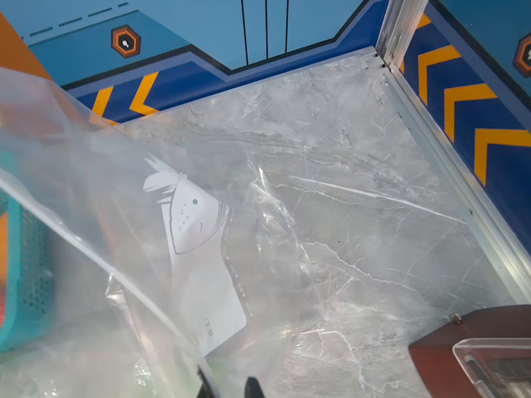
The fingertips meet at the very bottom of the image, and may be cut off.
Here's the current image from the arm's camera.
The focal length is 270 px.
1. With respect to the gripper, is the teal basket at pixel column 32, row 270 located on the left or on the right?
Left.
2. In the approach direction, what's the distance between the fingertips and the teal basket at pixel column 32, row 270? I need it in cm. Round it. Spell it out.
Twenty-one centimetres.
